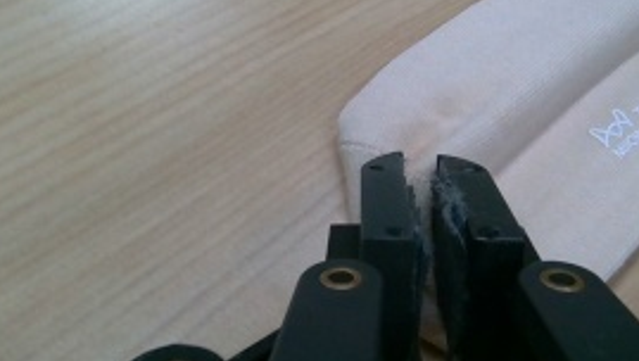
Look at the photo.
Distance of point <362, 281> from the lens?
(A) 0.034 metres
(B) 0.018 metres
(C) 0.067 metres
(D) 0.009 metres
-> (C) 0.067 metres
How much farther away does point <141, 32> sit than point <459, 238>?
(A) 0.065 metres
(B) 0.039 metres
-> (A) 0.065 metres
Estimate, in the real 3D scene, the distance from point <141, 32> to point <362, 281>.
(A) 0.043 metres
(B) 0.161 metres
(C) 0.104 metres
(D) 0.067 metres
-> (C) 0.104 metres
